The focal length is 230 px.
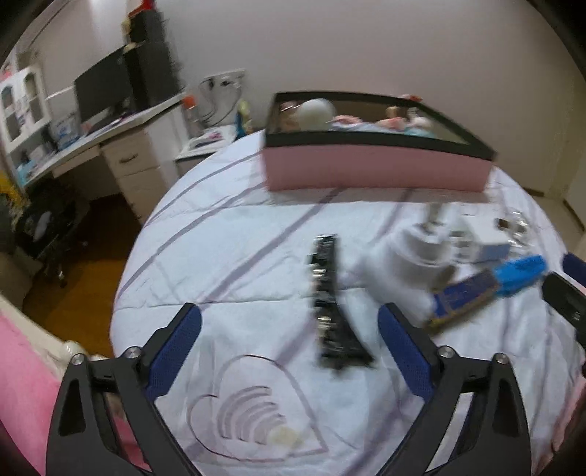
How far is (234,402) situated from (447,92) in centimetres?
176.0

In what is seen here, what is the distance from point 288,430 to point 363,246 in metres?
0.128

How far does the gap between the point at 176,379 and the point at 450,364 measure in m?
0.130

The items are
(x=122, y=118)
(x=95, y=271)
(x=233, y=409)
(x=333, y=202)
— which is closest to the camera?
(x=233, y=409)

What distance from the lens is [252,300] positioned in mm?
133

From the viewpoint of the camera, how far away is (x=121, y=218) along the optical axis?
1.415 meters

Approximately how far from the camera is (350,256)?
152 mm

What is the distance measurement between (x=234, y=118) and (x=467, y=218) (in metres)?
1.328

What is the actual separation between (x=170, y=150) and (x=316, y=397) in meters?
1.158

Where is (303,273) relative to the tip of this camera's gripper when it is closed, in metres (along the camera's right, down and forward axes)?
(0.011, -0.014, 0.014)

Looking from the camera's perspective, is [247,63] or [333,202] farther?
[247,63]

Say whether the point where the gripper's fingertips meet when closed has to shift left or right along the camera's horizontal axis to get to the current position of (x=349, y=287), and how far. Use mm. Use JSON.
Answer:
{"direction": "right", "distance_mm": 39}

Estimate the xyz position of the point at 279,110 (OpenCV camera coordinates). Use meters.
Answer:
(-0.013, -0.205, 0.311)

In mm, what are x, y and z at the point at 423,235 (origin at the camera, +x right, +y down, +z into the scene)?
(66, -3, 96)

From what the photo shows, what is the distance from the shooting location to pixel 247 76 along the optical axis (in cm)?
100.9

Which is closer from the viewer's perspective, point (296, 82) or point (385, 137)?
point (385, 137)

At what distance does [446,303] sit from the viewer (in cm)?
10.7

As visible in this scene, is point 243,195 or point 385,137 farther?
point 243,195

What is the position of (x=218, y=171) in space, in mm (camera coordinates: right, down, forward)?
(-81, -83, 250)

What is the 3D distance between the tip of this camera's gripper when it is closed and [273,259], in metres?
0.034

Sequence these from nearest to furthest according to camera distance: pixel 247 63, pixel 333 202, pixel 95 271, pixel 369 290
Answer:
pixel 369 290, pixel 333 202, pixel 247 63, pixel 95 271

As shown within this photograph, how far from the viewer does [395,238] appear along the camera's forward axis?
109 mm

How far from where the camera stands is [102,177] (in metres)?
1.427

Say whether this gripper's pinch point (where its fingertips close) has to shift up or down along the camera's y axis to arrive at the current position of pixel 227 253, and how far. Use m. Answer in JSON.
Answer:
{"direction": "up", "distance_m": 0.026}

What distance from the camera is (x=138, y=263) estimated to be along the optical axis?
159 mm

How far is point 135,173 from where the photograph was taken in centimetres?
85.9

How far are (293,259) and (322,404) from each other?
0.311ft
